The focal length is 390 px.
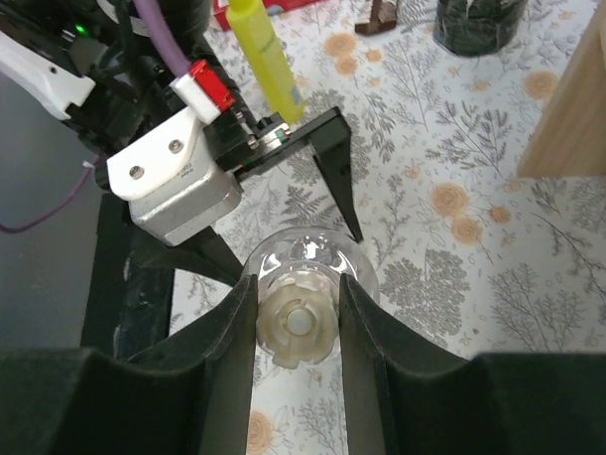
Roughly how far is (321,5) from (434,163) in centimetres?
32.2

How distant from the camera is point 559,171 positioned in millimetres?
405

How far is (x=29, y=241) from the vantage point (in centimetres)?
57.2

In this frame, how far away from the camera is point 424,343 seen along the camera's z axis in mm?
83

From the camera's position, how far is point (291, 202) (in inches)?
19.02

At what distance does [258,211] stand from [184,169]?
1.096 feet

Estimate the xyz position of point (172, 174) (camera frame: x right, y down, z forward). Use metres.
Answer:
(-0.052, -0.021, 0.155)

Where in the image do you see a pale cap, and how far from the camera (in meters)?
(299, 324), 0.136 meters

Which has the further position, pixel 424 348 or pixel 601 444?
pixel 424 348

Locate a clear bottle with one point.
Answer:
(308,251)

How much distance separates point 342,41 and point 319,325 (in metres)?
0.517

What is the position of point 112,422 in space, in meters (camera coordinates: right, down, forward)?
(-0.021, 0.021, 0.042)

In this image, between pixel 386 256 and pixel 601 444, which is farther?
pixel 386 256

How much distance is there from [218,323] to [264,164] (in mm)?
137

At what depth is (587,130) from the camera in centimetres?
34.0

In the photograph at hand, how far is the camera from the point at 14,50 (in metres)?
0.369

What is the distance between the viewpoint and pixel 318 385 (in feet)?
1.307

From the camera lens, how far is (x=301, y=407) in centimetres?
39.5
